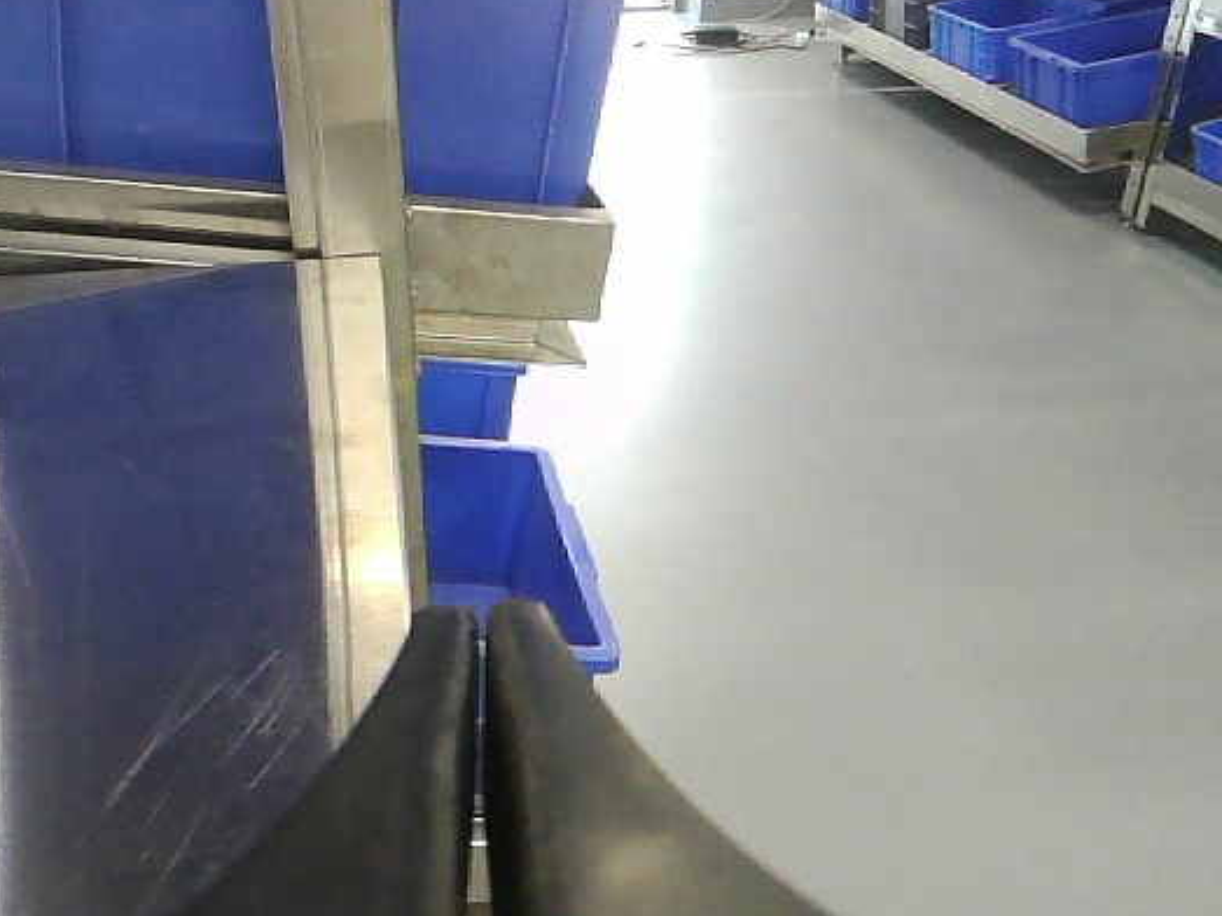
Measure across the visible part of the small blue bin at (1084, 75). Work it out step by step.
Real size ≈ 37.0 cm
Opposite edges: (1015, 88), (1162, 62)
Size in pixels = √((1162 - 1015)² + (88 - 62)²) = 149 px
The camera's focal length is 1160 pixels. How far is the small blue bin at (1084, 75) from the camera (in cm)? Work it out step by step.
Distance from the camera = focal length · real size / size in pixels = 1160 · 37.0 / 149 = 288.1 cm
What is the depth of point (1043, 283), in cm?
255.4
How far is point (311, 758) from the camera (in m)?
0.31
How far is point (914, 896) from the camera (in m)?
1.17
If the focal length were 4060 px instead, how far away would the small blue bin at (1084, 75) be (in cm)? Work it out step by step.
Distance from the camera = focal length · real size / size in pixels = 4060 · 37.0 / 149 = 1008.2 cm
